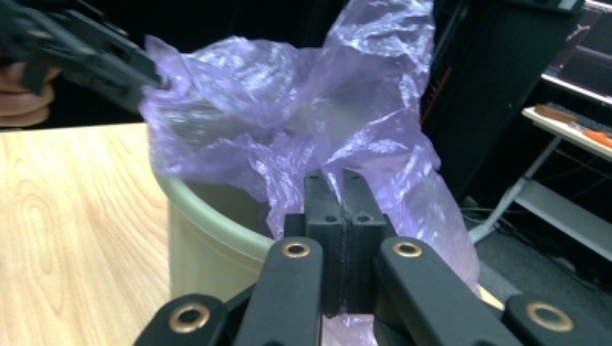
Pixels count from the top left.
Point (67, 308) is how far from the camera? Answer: 29.5 cm, roughly.
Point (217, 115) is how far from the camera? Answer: 17.3 cm, roughly.
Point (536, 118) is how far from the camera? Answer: 129.9 cm, roughly.
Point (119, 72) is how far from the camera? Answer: 20.7 cm, roughly.
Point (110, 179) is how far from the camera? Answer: 44.5 cm, roughly.
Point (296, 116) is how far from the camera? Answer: 16.5 cm, roughly.
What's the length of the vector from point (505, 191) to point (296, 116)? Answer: ~199.8 cm
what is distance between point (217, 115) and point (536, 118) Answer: 148.6 cm or so.
